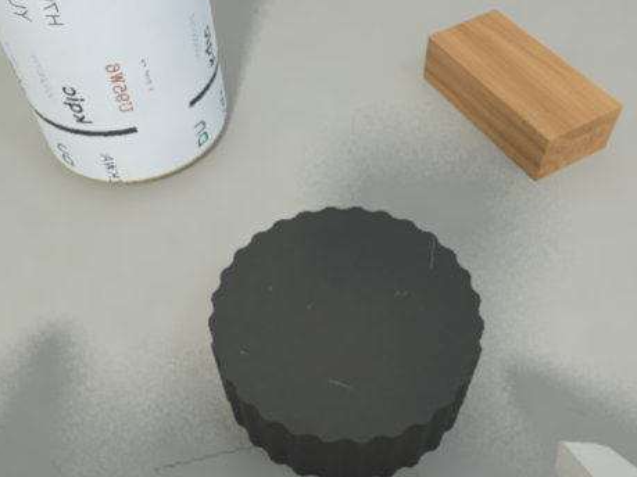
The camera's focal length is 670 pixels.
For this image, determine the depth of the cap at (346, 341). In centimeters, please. From the viewpoint of this photo, the cap at (346, 341) is 13.0 cm away.
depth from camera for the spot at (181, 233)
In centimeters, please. The spot at (181, 233) has a depth from the camera of 17.6 cm.
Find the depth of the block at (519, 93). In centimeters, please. From the viewpoint of this photo, the block at (519, 93) is 18.3 cm away.
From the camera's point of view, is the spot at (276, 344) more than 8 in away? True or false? False.
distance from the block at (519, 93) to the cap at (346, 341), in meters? The cap at (346, 341) lies at a distance from the block at (519, 93) of about 0.093 m.
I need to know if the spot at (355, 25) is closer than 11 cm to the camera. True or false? False.
